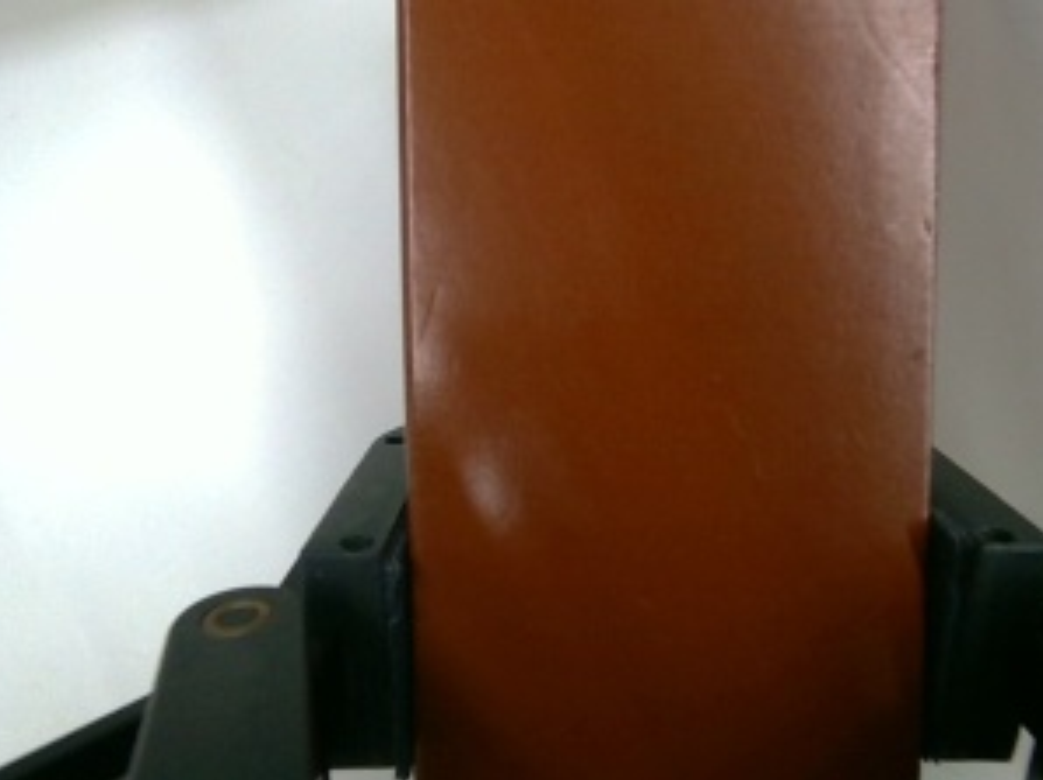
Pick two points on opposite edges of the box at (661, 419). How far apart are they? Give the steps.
Real span ≈ 4.8 cm
Edge pixels: (407, 419), (929, 419)
Apparent span = 929 - 407 = 522 px
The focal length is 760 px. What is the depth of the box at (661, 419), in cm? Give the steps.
Distance from the camera = focal length * real span / apparent span = 760 * 4.8 / 522 = 7.0 cm
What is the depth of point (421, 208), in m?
0.068
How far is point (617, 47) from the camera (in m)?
0.066
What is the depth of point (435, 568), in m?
0.071
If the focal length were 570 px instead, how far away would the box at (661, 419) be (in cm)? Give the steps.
Distance from the camera = focal length * real span / apparent span = 570 * 4.8 / 522 = 5.2 cm
